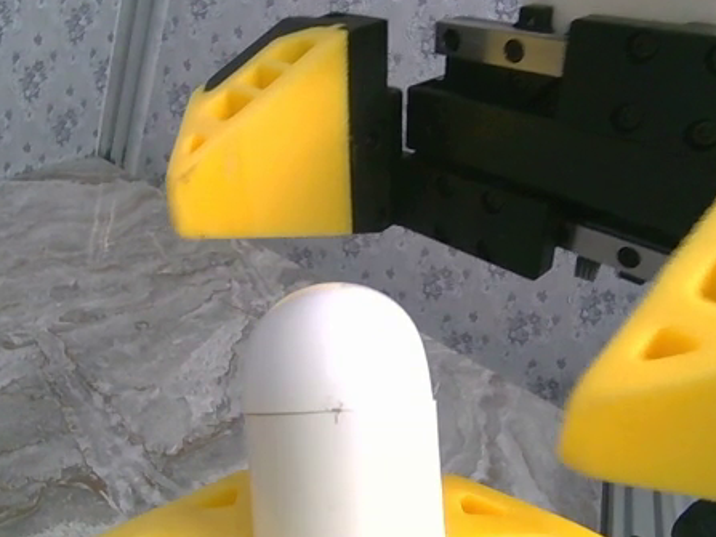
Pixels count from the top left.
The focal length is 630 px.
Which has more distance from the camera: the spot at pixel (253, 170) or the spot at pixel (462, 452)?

spot at pixel (462, 452)

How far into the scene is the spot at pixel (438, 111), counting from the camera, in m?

0.152

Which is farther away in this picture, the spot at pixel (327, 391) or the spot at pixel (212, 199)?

spot at pixel (212, 199)

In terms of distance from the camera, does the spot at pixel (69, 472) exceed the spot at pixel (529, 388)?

no

